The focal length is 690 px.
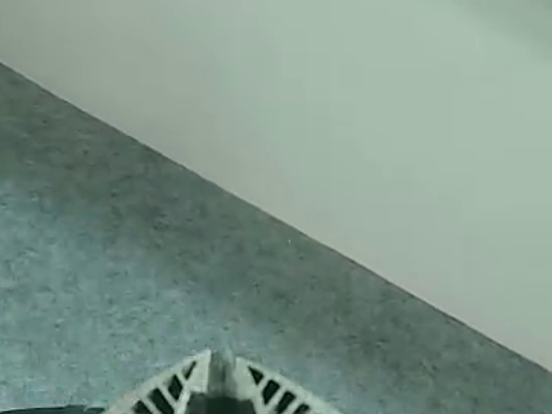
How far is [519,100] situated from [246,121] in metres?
0.186

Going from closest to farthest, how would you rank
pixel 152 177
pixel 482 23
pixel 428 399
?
1. pixel 482 23
2. pixel 428 399
3. pixel 152 177

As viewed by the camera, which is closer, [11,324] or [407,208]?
[11,324]

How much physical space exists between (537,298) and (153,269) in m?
0.260

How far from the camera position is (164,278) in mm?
454

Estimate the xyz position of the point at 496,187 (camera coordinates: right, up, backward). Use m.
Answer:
(0.140, 0.013, -0.437)

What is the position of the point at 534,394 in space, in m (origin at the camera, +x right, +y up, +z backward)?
(0.183, -0.133, -0.482)

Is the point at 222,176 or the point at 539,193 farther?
the point at 222,176

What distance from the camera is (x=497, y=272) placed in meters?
0.468

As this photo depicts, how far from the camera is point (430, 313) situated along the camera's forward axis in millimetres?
510

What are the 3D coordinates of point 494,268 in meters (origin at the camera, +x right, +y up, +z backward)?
(0.149, -0.042, -0.467)

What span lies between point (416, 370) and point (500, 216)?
11.8cm

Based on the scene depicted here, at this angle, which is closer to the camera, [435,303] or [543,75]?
[543,75]

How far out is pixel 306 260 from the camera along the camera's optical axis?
1.673 ft

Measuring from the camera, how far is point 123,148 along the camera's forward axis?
53.8 centimetres

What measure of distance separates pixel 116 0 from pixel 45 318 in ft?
0.748

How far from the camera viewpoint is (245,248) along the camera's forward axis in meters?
0.500

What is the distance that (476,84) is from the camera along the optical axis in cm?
40.9

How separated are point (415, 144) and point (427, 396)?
16.6 centimetres

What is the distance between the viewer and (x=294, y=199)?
1.675ft

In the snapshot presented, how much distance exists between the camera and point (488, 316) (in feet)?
1.605

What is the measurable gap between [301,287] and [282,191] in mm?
74

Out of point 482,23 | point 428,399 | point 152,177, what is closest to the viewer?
point 482,23
